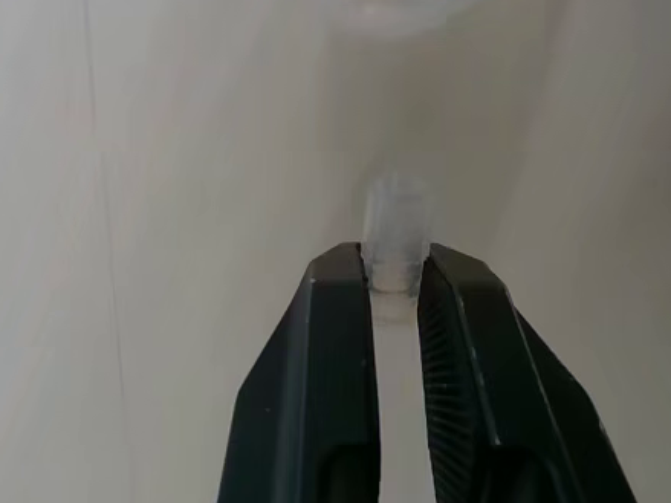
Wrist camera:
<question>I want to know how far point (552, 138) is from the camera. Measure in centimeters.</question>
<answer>13.0 centimeters.</answer>
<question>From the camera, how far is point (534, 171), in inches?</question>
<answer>5.2 inches.</answer>
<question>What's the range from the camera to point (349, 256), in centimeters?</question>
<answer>8.8 centimeters.</answer>
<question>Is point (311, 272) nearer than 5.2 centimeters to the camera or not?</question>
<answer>Nope.</answer>
